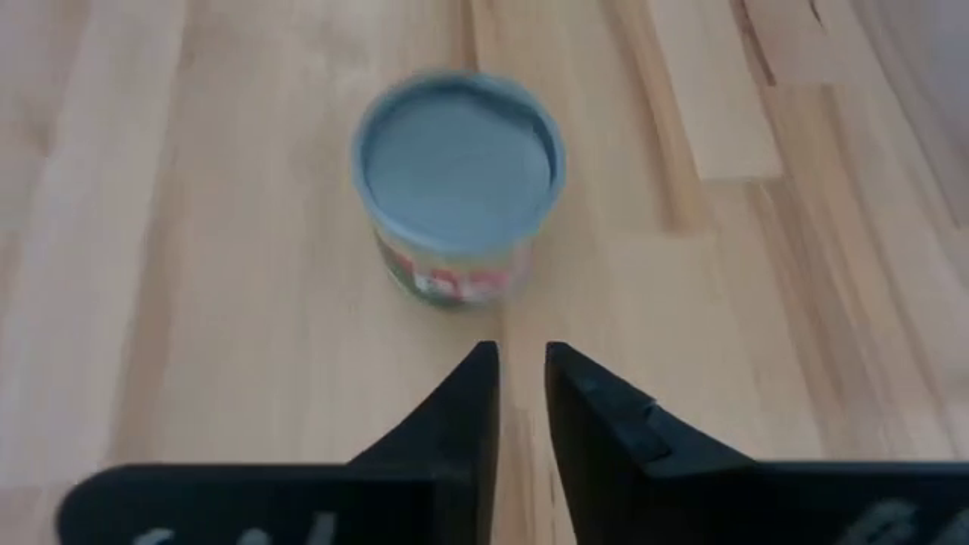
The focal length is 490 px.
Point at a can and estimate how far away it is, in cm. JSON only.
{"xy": [459, 152], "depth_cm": 15.4}
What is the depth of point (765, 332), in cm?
19.4
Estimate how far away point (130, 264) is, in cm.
18.9
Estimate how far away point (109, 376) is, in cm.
17.4
